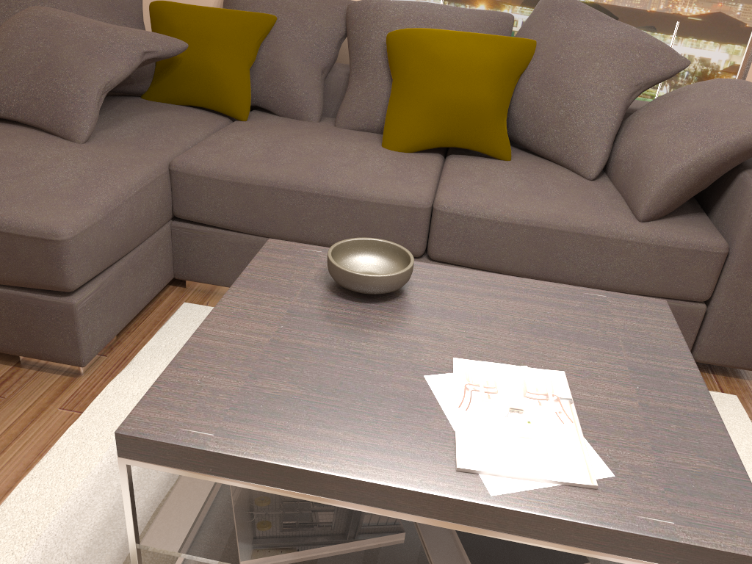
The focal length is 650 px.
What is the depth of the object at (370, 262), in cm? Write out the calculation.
Endpoints: (327, 265), (413, 265)
Physical size ≈ 22.0 cm
Size in the image = 413 − 327 = 86 px
Distance from the camera = focal length × physical size / size in the image = 650 × 22.0 / 86 = 166.3 cm
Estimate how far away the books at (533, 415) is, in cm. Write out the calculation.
Endpoints: (455, 433), (582, 433)
Physical size ≈ 24.5 cm
Size in the image = 582 − 455 = 127 px
Distance from the camera = focal length × physical size / size in the image = 650 × 24.5 / 127 = 125.4 cm
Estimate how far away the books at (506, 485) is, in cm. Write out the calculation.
Endpoints: (424, 379), (613, 475)
Physical size ≈ 40.6 cm
Size in the image = √((613 − 424)² + (475 − 379)²) = 212 px
Distance from the camera = focal length × physical size / size in the image = 650 × 40.6 / 212 = 124.5 cm
